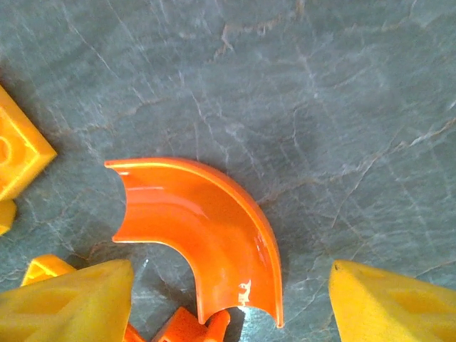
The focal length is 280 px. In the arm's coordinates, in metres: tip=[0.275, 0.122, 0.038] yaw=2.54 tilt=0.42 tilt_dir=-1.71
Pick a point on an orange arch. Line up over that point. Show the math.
Orange arch: at (206, 227)
Where the gripper would land: (241, 252)
Offset right in the image ≈ -0.014 m
Offset up in the image ≈ 0.010 m
Image right, in the arm's axes = (cos(yaw), sin(yaw)) = (cos(2.54), sin(2.54)) = (-0.824, 0.566)
Image up, in the arm's axes = (-sin(yaw), cos(yaw)) = (-0.566, -0.824)
Move = offset right × image right + offset up × image up = -0.014 × (-0.824, 0.566) + 0.010 × (-0.566, -0.824) = (0.006, -0.016) m
New position = tip + move = (0.275, 0.122) + (0.006, -0.016) = (0.281, 0.106) m
Length of the move = √(0.006² + (-0.016)²) = 0.017 m
Already lined up (within 0.02 m)? 0.017 < 0.02, so yes
